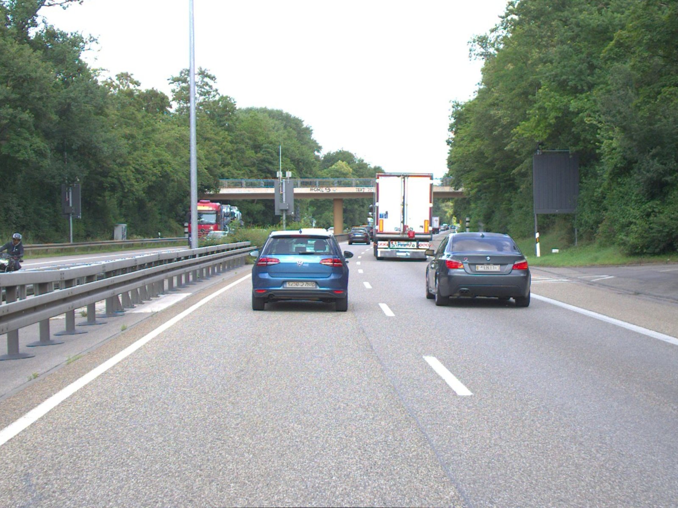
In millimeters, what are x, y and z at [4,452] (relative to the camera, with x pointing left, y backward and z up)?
(2236, -9670, -1321)

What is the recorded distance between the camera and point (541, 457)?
9.82 meters

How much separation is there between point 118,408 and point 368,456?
304cm

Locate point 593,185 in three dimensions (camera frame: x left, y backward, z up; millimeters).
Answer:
(-11844, -67824, 3185)

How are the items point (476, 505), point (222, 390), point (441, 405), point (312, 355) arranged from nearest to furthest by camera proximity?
point (476, 505) → point (441, 405) → point (222, 390) → point (312, 355)

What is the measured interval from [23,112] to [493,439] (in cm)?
7170

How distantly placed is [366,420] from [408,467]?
87.4 inches

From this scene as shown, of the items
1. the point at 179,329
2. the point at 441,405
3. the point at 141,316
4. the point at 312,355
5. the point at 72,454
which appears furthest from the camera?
the point at 141,316

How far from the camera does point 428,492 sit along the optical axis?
8.49 meters

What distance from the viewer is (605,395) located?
1350 cm

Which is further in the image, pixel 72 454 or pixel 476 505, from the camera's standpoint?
pixel 72 454

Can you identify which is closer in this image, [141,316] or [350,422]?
[350,422]

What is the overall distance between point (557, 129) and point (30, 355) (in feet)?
162

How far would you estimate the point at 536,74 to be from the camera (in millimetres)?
71611

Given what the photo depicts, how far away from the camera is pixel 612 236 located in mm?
57734

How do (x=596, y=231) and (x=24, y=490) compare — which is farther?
(x=596, y=231)

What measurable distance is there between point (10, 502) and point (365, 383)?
6.52 m

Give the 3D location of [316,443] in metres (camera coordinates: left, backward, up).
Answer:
(0.16, -10.23, -1.32)

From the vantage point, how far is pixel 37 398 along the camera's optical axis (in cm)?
1270

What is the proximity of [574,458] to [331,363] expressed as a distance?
6.67 meters

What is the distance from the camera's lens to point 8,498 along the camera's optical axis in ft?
26.7

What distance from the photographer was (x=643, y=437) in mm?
10754

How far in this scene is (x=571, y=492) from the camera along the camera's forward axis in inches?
339
